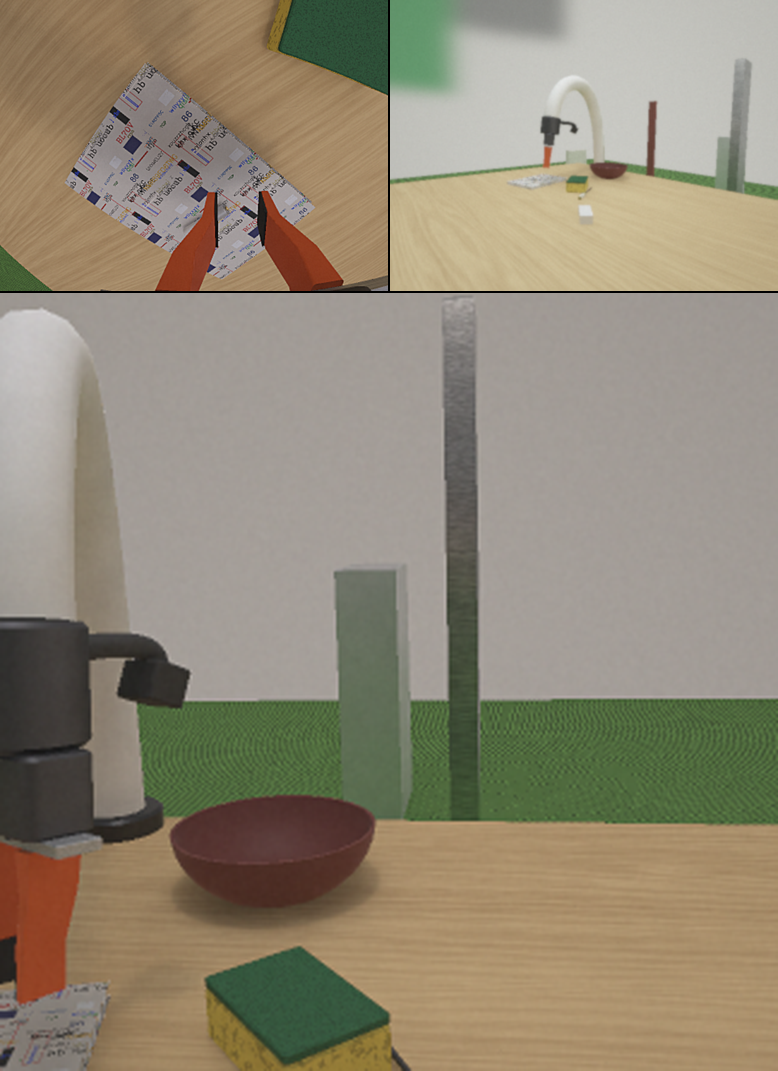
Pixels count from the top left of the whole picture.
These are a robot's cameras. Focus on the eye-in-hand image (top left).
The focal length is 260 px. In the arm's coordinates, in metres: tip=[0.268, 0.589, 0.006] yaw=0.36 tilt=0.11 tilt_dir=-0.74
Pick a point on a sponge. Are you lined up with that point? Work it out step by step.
Sponge: at (348, 39)
Spot straight below the gripper: (230, 167)
Offset right in the image ≈ 0.072 m
Offset up in the image ≈ 0.101 m
Image right, in the arm's axes = (cos(yaw), sin(yaw)) = (cos(0.36), sin(0.36)) = (0.936, 0.352)
Image up, in the arm's axes = (-sin(yaw), cos(yaw)) = (-0.352, 0.936)
Move = offset right × image right + offset up × image up = 0.072 × (0.936, 0.352) + 0.101 × (-0.352, 0.936) = (0.032, 0.120) m
New position = tip + move = (0.268, 0.589) + (0.032, 0.120) = (0.300, 0.709) m
Distance to move = √(0.032² + 0.120²) = 0.124 m
Lined up (within 0.02 m)? 0.124 ≥ 0.02, so no
